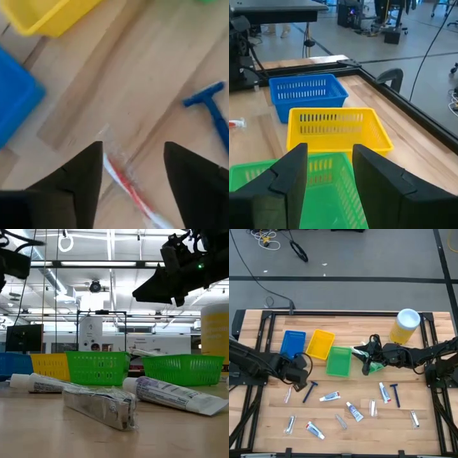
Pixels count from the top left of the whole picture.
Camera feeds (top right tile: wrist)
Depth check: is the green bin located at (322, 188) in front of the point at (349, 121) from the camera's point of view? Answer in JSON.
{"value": true}
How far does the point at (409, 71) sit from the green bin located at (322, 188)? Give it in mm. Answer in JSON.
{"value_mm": 2976}
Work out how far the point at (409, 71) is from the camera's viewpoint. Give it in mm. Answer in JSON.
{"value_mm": 3031}
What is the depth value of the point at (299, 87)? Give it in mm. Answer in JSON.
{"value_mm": 485}
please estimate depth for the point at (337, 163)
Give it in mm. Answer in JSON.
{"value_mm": 288}
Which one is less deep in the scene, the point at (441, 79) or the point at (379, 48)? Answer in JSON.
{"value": "point at (441, 79)"}
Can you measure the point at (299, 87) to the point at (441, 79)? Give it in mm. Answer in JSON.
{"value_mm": 2760}
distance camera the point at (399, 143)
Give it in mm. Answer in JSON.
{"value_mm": 406}
